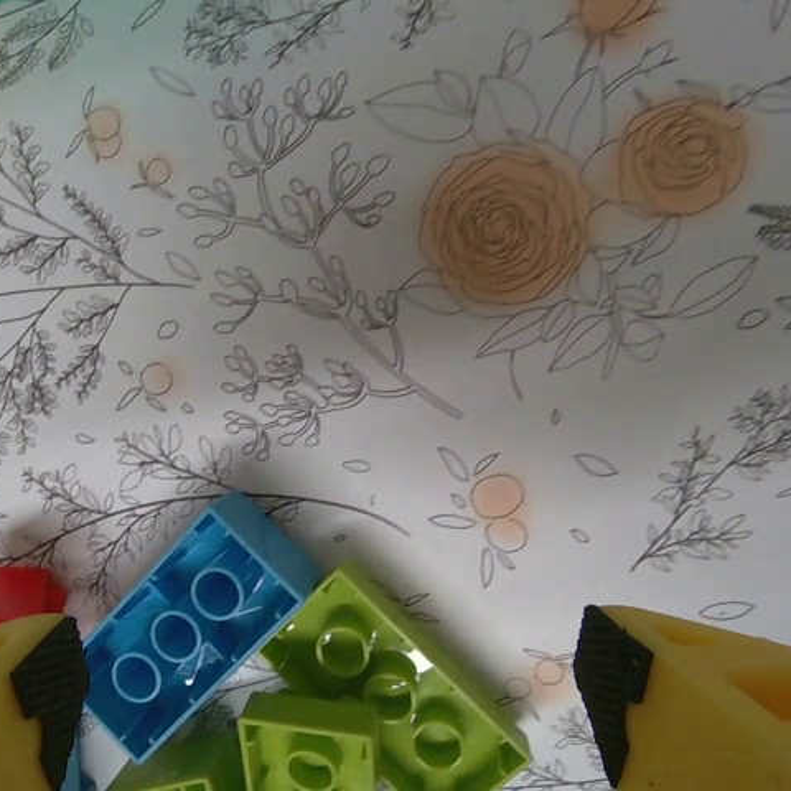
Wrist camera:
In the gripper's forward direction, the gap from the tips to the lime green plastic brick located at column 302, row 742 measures 3.3cm.
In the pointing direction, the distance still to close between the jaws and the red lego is 6.2cm.
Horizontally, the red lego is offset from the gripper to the left.
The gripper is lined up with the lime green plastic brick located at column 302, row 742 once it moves 0.6cm left and 6.6cm down.
